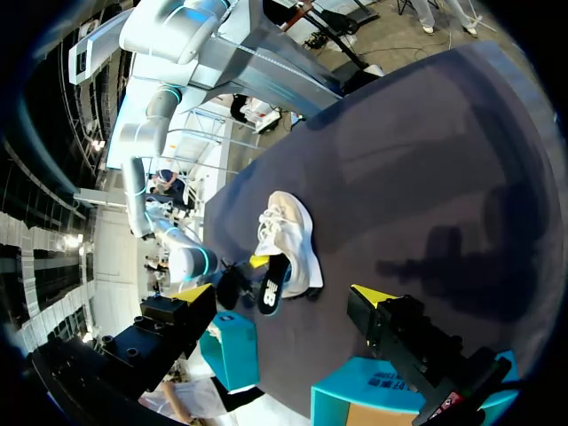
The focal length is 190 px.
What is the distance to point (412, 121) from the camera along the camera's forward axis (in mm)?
281

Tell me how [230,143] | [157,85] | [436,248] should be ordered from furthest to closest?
[230,143] → [157,85] → [436,248]

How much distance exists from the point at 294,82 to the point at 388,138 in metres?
0.542

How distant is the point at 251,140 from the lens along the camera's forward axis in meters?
2.563

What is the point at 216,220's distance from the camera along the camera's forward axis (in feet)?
3.336

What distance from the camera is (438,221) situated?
240mm

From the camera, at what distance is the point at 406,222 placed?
0.290m

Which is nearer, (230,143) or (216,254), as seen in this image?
(216,254)

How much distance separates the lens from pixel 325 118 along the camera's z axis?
1.558 feet

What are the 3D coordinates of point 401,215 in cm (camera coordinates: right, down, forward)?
(22.1, -0.4, 29.9)

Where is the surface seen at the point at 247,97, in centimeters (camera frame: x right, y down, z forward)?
(-51.0, -174.2, 229.4)

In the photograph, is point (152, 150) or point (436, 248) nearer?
point (436, 248)

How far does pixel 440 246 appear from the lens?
231mm

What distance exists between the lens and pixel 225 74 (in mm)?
481

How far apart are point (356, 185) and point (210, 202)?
99.4 centimetres

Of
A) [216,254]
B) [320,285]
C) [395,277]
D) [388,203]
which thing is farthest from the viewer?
[216,254]

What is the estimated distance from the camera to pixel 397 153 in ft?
1.024

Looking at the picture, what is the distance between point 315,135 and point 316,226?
262 mm

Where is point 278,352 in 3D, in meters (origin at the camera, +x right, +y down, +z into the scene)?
(-0.013, 0.442, 0.497)

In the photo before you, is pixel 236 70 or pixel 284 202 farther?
pixel 236 70

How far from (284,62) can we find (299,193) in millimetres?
579

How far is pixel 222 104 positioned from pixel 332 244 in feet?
10.641

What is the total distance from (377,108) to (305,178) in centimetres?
27.3
